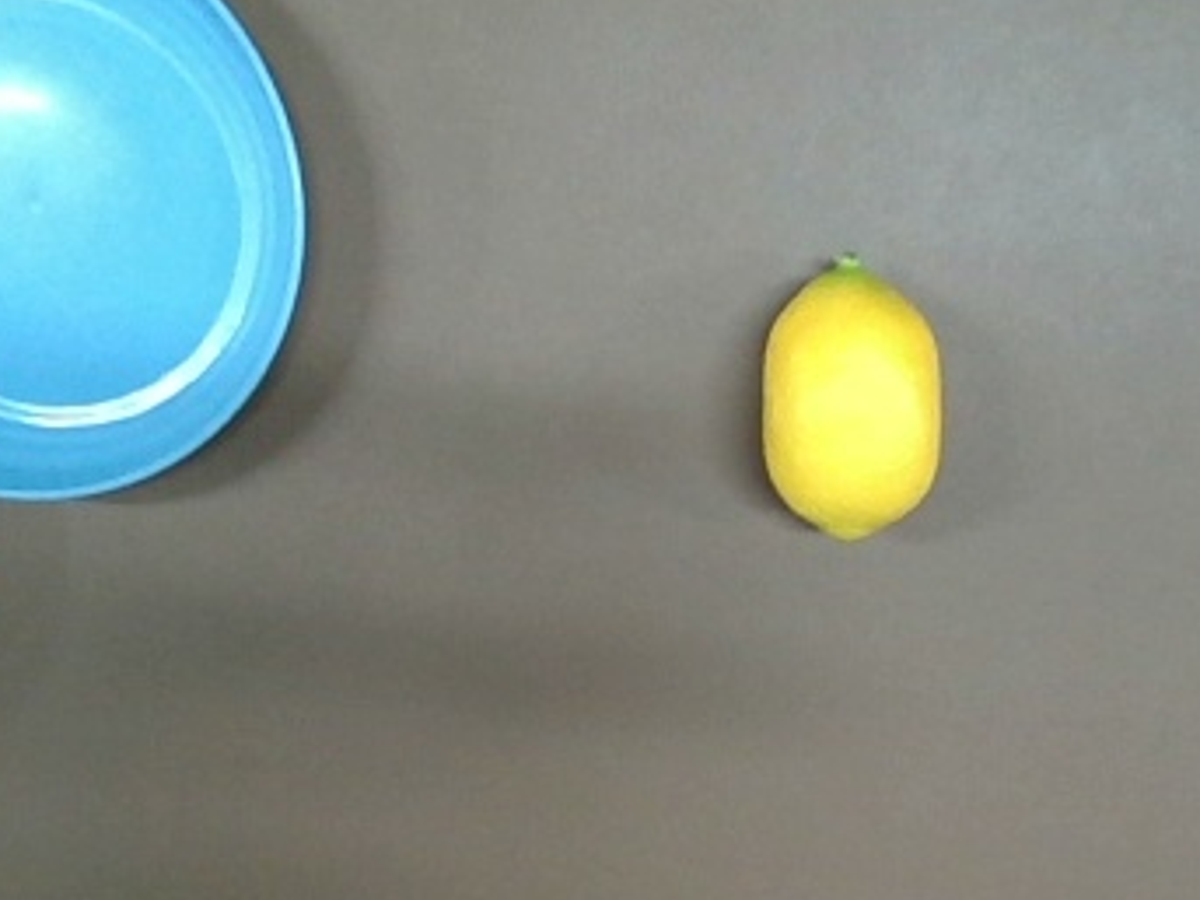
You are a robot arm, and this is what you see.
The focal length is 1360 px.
<question>What's the distance from my viewpoint to the lemon? Tell me briefly.</question>
<answer>From the lens, the lemon is about 42.0 cm away.</answer>
<question>Before the grasp: does the lemon fit within a 10 cm grip aperture?</question>
<answer>Yes.</answer>
<question>How far does the lemon extend at its longest? Tell me briefly.</question>
<answer>The estimate for the length of the lemon is 9.2 cm.</answer>
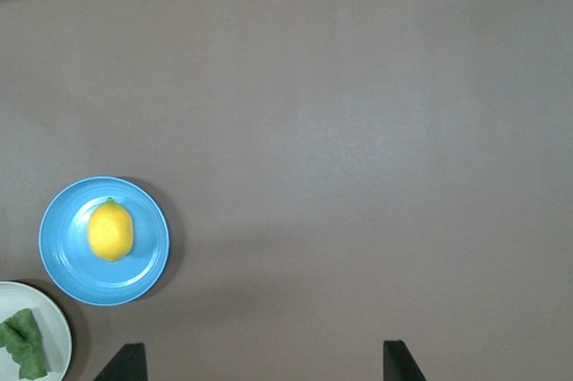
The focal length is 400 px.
<question>What's the distance from my viewpoint to the lettuce? Tell me briefly.</question>
<answer>From the lens, the lettuce is about 61.0 cm away.</answer>
<question>Before the grasp: does the blue plate fit within a 30 cm grip aperture?</question>
<answer>Yes.</answer>
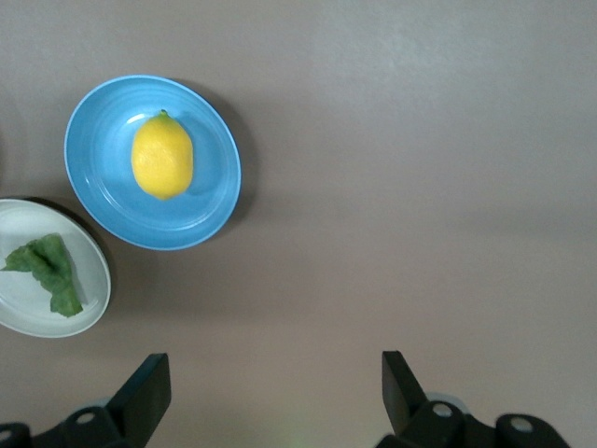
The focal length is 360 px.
<question>What's the distance from my viewpoint to the dark-green lettuce? Tell me briefly.</question>
<answer>From the lens, the dark-green lettuce is about 44.8 cm away.</answer>
<question>Before the grasp: does the yellow lemon fit within a 3 cm grip aperture?</question>
<answer>No.</answer>
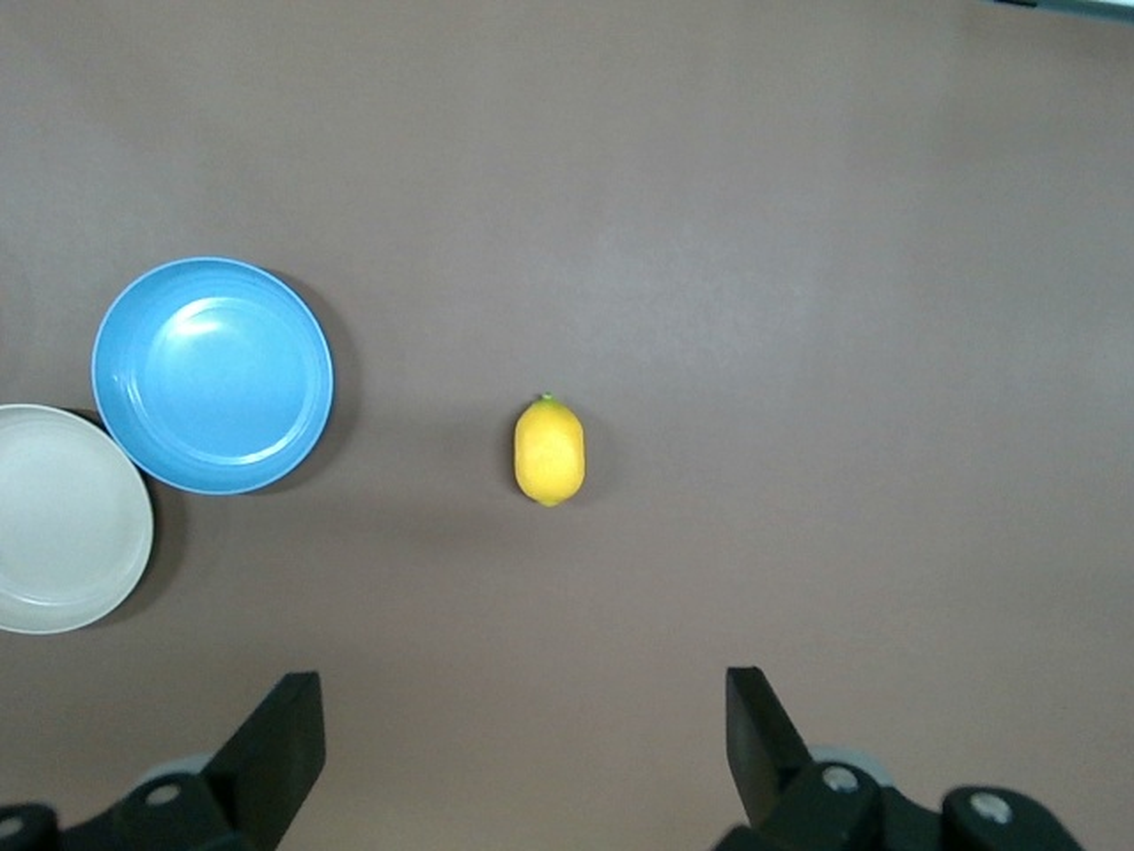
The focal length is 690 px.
<question>What's the distance from my viewpoint to the blue plate? Tell me briefly.</question>
<answer>From the lens, the blue plate is about 58.4 cm away.</answer>
